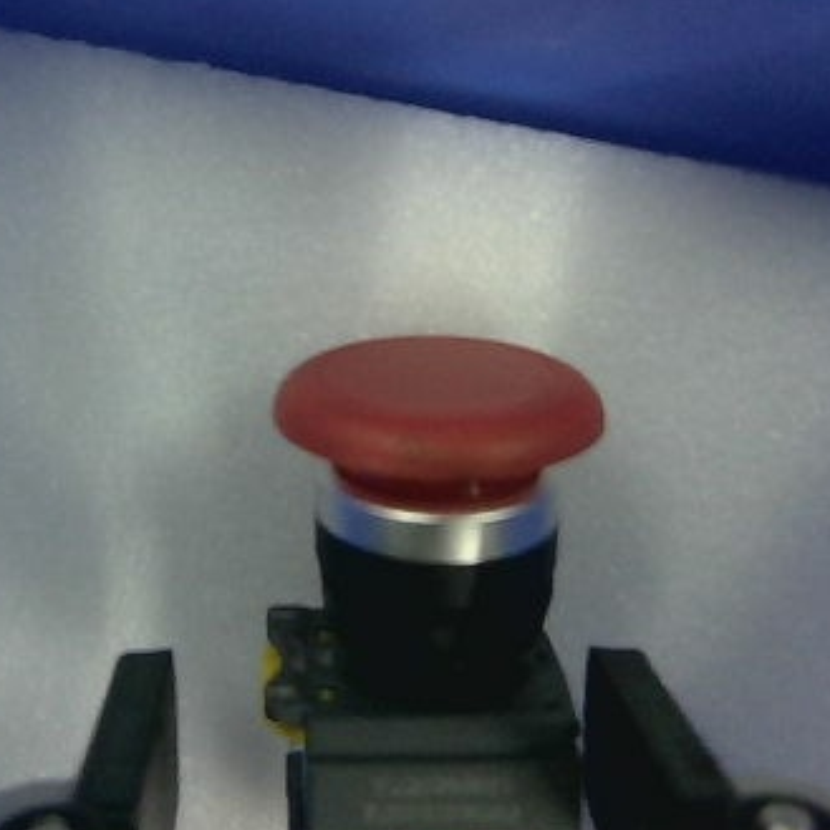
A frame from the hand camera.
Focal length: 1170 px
From the hand's current position, the white foam seen at column 99, row 243 is to the left.
Laterally, the red button seen at column 425, row 420 lies away from the gripper tips by 0.003m right.
Ignoring sideways offset, the white foam seen at column 99, row 243 is ahead of the fingertips along the gripper's pointing direction by 0.007m.
